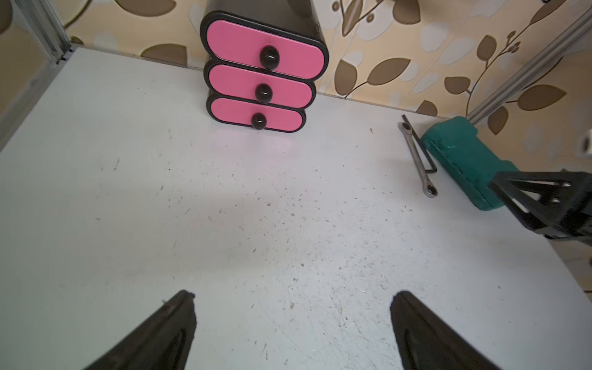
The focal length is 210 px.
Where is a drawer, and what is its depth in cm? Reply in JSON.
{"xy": [233, 81], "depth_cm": 34.9}
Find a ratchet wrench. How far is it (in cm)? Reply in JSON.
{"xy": [430, 191], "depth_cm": 48.2}
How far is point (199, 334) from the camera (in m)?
0.249
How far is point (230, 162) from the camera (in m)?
0.379
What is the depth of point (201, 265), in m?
0.286
